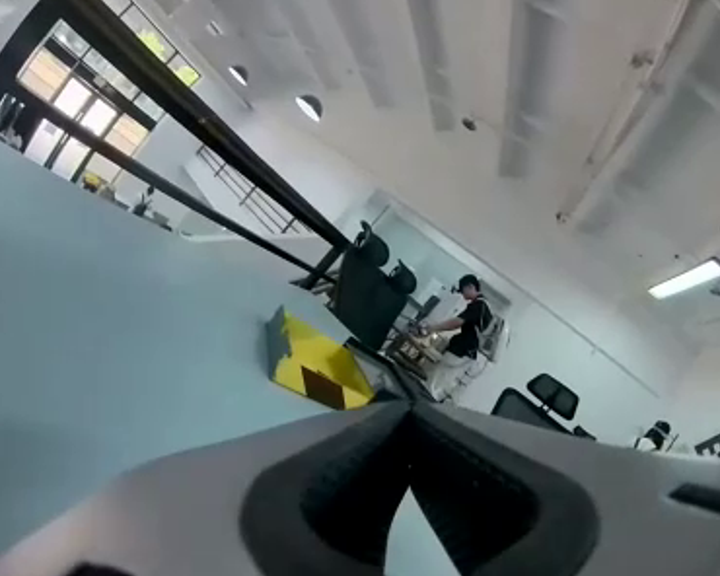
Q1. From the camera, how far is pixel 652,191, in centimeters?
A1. 224cm

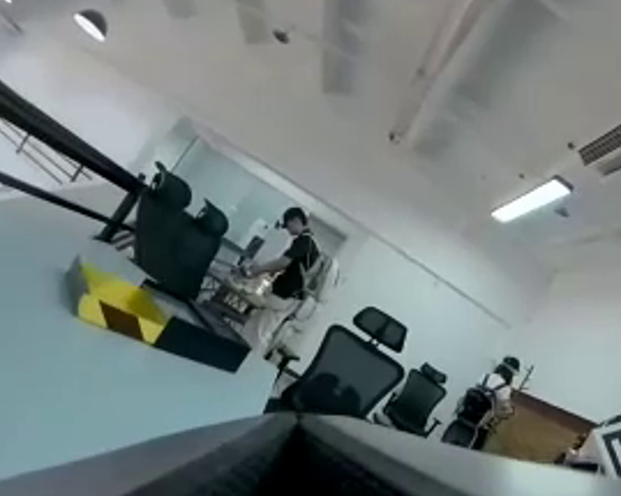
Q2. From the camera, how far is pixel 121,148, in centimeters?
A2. 479cm

